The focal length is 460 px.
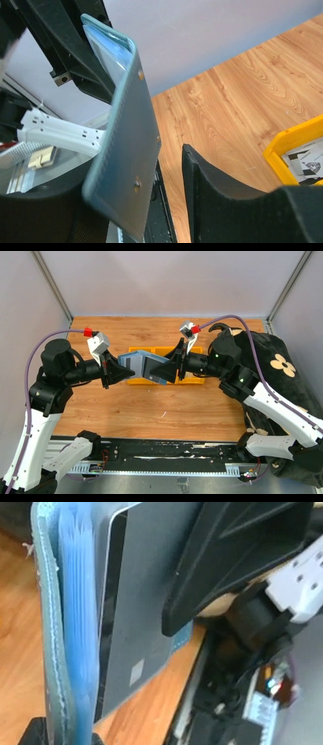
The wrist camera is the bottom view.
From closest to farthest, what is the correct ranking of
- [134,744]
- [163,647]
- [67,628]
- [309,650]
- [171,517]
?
1. [67,628]
2. [171,517]
3. [163,647]
4. [134,744]
5. [309,650]

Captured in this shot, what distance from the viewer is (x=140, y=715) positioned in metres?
0.596

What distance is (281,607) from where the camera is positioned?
580mm

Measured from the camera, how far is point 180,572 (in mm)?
159

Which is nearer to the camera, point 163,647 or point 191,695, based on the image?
point 163,647

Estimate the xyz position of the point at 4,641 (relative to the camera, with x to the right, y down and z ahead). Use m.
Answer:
(-0.207, 0.022, 0.586)

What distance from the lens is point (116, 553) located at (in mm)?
136

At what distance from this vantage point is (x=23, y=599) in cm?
63.9

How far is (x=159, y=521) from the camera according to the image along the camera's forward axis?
0.150m

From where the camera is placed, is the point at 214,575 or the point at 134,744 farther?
the point at 134,744

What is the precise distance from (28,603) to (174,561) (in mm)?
505

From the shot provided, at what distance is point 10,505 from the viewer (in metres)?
0.562

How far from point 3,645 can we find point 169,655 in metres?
0.429

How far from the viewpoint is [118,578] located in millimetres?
142

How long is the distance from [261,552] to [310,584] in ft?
1.253

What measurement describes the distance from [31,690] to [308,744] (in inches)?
15.45

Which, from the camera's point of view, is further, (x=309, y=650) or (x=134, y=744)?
(x=309, y=650)

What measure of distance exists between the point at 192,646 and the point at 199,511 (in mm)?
539

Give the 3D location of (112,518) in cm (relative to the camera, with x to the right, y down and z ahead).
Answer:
(-1.4, -2.8, 12.8)

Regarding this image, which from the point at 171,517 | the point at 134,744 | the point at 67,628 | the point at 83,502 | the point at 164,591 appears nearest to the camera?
the point at 67,628

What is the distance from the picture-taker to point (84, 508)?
0.113 meters

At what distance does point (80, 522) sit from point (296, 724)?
25.08 inches

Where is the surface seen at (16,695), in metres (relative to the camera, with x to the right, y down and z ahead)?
(-0.179, 0.088, 0.546)
